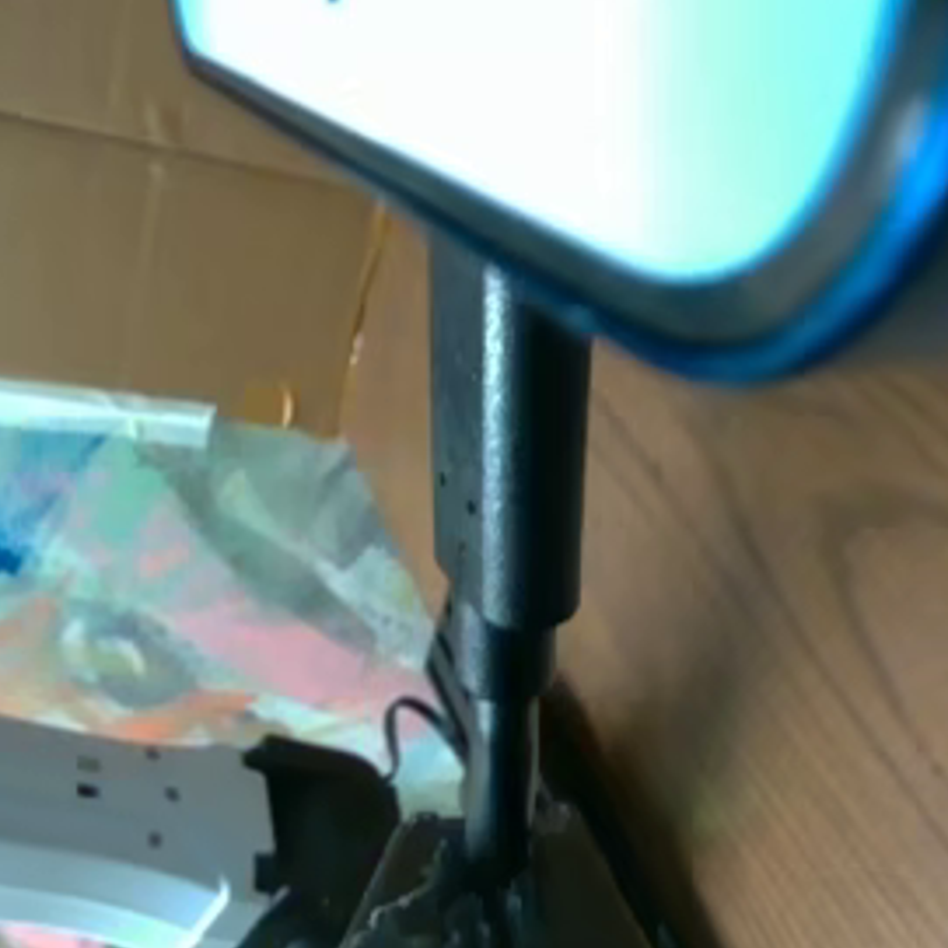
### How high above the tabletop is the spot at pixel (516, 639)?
It's 22.0 cm up.

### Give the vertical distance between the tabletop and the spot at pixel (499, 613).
It's 22.1 cm up.

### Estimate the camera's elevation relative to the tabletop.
The camera is at 25.6 cm.

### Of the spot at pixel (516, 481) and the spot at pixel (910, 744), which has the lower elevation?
The spot at pixel (910, 744) is lower.

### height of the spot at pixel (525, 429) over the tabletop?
Its height is 22.3 cm.

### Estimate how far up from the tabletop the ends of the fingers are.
The tips are 21.8 cm up.

